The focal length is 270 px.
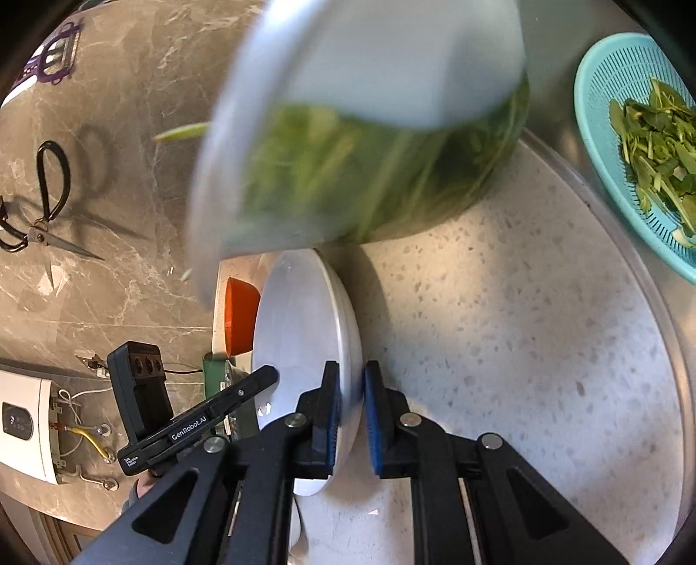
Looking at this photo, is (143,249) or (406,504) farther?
(143,249)

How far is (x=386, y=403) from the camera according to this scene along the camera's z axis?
86 mm

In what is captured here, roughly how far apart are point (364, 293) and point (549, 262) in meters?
0.099

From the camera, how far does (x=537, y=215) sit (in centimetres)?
6.6

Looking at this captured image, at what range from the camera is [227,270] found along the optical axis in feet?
1.243

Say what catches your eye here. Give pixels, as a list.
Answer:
- white plate (305, 348)

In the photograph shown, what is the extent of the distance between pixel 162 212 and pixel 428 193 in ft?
1.096

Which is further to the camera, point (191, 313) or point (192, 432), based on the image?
point (191, 313)

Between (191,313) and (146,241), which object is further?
(191,313)

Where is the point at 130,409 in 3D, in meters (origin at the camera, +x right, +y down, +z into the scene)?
(-0.172, 0.085, 0.145)

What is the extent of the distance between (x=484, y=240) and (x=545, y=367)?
0.048 m

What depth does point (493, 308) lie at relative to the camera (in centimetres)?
8.1

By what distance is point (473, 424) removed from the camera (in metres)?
0.083

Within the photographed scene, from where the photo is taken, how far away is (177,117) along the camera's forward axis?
174 millimetres

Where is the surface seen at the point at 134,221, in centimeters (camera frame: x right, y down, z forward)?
(-28.1, -10.5, 25.4)

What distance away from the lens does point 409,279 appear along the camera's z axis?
0.385 feet

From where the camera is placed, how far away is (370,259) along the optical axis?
0.468 feet

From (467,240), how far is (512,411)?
0.062 metres
